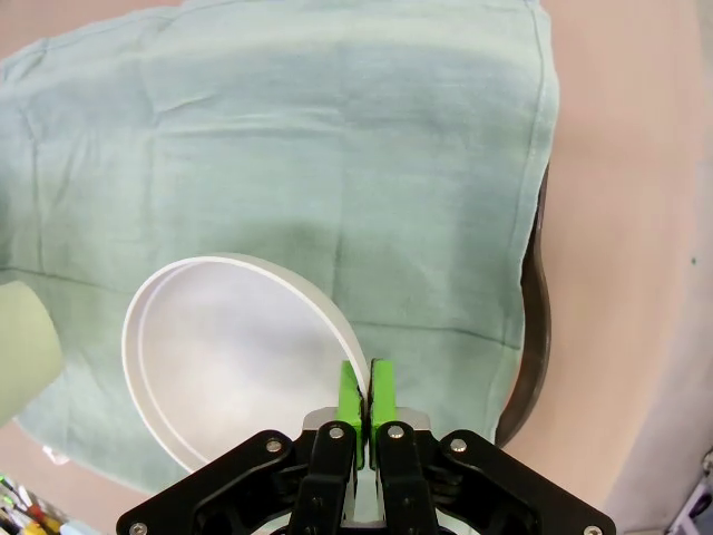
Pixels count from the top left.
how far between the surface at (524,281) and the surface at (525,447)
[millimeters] About 120 mm, straight-line.
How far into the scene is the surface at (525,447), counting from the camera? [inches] Depth: 8.8 in.
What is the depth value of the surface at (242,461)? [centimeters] Maybe 10.4 cm.
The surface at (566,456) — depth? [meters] The camera is 0.223 m from the surface at (566,456).
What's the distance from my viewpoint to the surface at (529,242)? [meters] Roughly 0.170 m.
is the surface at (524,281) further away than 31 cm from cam No.
